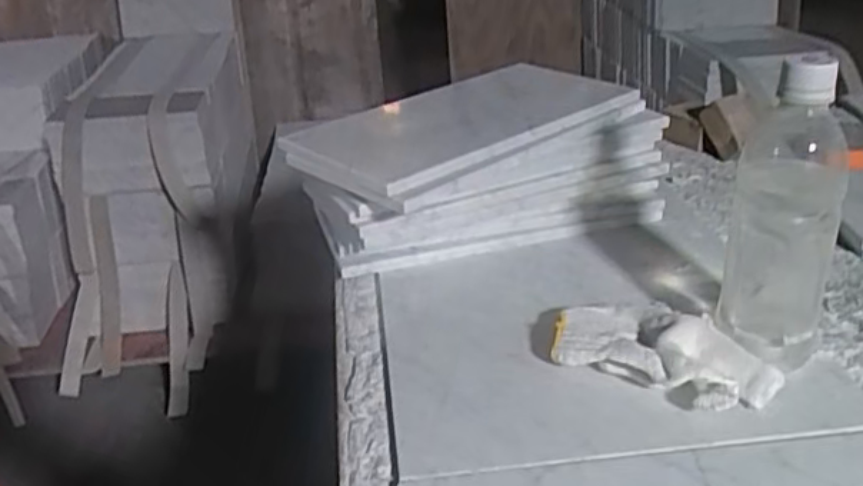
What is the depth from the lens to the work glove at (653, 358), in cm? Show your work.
Edge pixels: (557, 313), (783, 385)
Real size parallel to the image plane ≈ 16.2 cm
Apparent size = √((783 - 557)² + (385 - 313)²) = 237 px
Focal length ≈ 800 px
Depth = focal length × real size / apparent size = 800 × 16.2 / 237 = 54.7 cm
